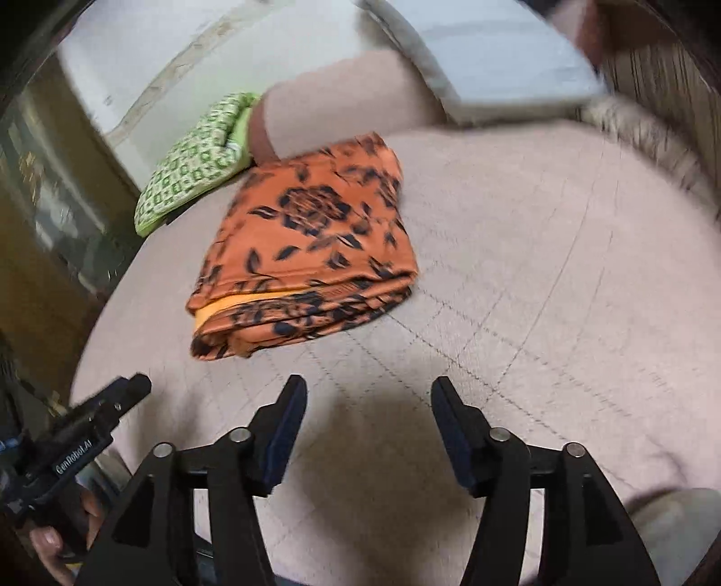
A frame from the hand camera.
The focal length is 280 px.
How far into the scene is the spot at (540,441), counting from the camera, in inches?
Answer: It's roughly 4.9 in from the lens.
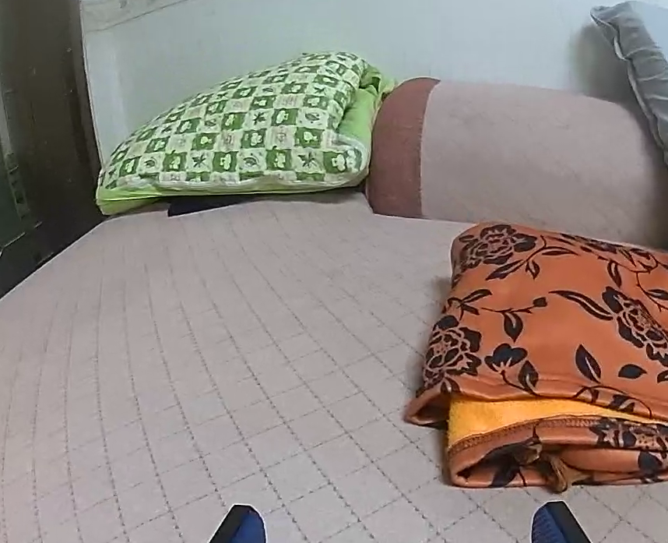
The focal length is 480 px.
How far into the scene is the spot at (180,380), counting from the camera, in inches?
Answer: It's roughly 18.1 in from the lens.
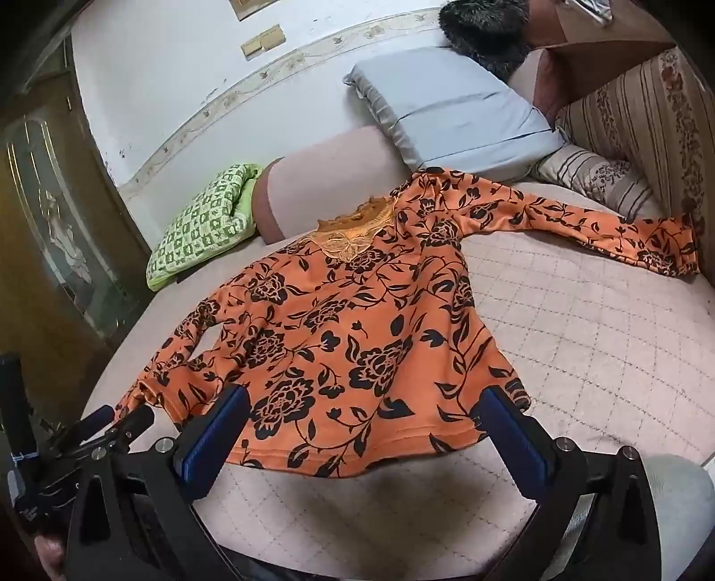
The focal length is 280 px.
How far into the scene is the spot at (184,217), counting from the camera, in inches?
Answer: It's roughly 32.0 in from the lens.
